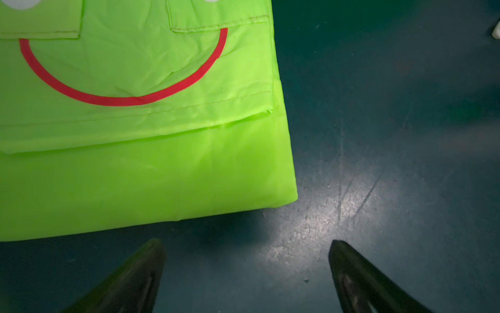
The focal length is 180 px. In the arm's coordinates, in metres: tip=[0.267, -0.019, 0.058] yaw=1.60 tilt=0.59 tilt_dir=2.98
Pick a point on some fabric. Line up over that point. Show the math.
Fabric: pixel (177, 158)
Going straight down, the gripper lands at: (241, 225)
Error right in the image: about -0.047 m
Error up in the image: about 0.050 m
Image right, in the arm's axes = (cos(yaw), sin(yaw)) = (cos(1.60), sin(1.60)) = (-0.029, 1.000)
Image up, in the arm's axes = (-sin(yaw), cos(yaw)) = (-1.000, -0.029)
Move = error right * image right + error up * image up = -0.047 * (-0.029, 1.000) + 0.050 * (-1.000, -0.029) = (-0.049, -0.048) m
Goal = tip + move = (0.267, -0.019) + (-0.049, -0.048) = (0.218, -0.067) m
Length of the move = sqrt((-0.049)^2 + (-0.048)^2) = 0.069 m
Lined up to begin with (within 0.02 m)? 0.069 >= 0.02, so no
